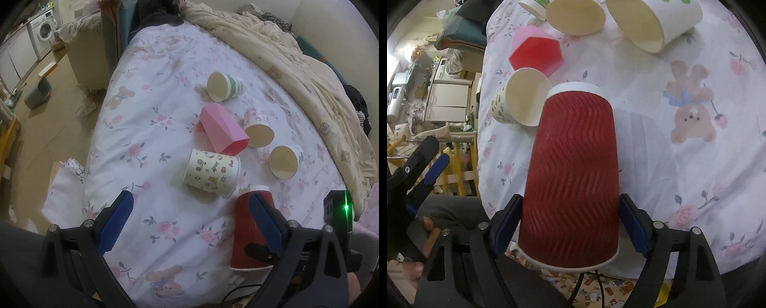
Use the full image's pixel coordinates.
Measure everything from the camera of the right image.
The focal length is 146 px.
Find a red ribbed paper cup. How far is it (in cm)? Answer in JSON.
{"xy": [571, 174], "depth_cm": 8.4}
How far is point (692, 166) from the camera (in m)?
0.084
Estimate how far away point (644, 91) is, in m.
0.109
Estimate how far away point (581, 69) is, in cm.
14.8
